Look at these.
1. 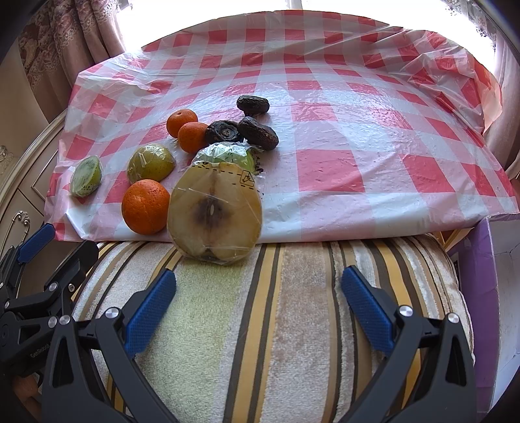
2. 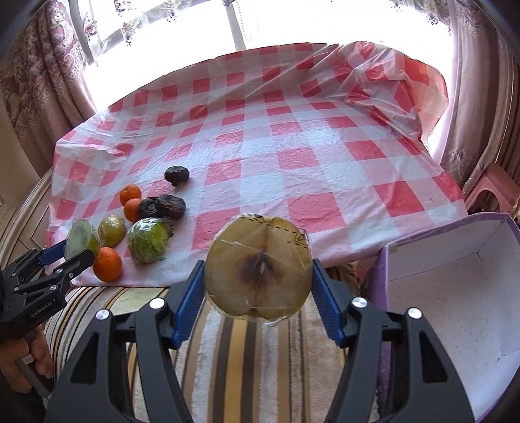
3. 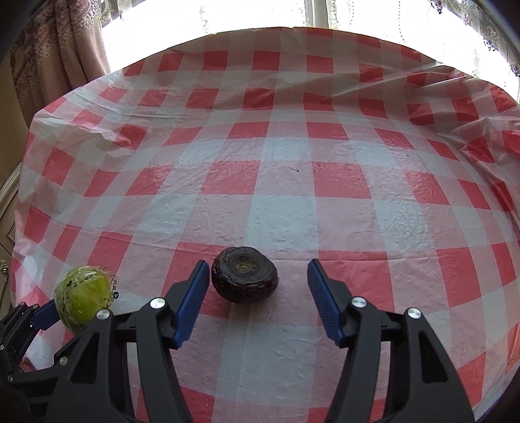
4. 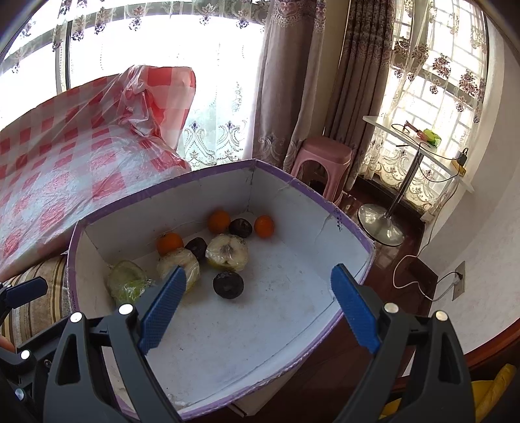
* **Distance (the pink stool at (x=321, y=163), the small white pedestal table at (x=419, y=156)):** 0.66 metres
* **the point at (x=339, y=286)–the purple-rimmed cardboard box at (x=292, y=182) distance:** 0.22 metres
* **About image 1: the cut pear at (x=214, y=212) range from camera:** 0.12 metres
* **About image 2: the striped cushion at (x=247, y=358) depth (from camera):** 0.12 metres
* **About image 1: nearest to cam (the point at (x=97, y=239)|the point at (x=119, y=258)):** the point at (x=119, y=258)
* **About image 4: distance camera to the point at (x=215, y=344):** 0.21 metres
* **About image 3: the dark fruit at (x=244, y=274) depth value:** 0.11 metres
